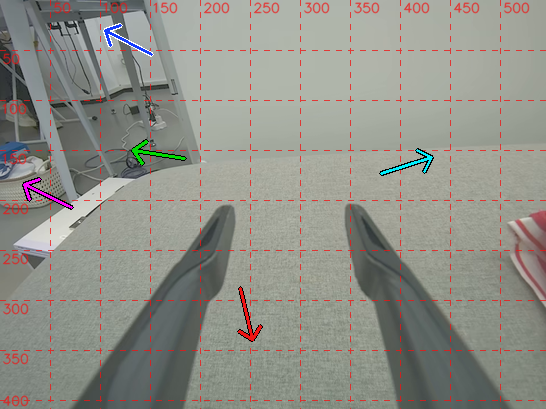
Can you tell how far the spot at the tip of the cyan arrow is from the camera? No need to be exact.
0.40 m.
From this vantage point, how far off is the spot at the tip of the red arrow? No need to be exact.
0.21 m.
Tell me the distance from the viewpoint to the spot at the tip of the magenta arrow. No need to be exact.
1.11 m.
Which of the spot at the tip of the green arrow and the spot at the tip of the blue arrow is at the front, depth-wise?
The spot at the tip of the green arrow.
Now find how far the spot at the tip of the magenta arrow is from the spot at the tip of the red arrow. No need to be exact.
1.36 m.
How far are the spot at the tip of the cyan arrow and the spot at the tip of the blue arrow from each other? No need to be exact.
2.99 m.
